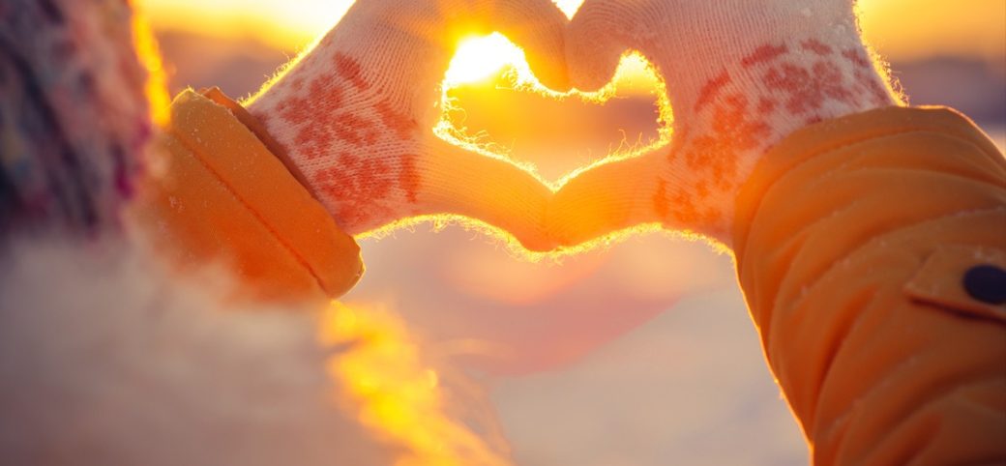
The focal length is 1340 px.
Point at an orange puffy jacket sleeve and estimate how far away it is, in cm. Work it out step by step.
Position in the image: (242, 206)
Edges: (165, 131), (340, 295)
Size in the image = √((340 − 165)² + (295 − 131)²) = 240 px
Physical size ≈ 12.5 cm
Distance from the camera = focal length × physical size ÷ size in the image = 1340 × 12.5 ÷ 240 = 69.8 cm
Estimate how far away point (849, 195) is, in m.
0.584
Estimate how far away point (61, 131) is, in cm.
39.7
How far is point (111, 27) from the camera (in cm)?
41.1
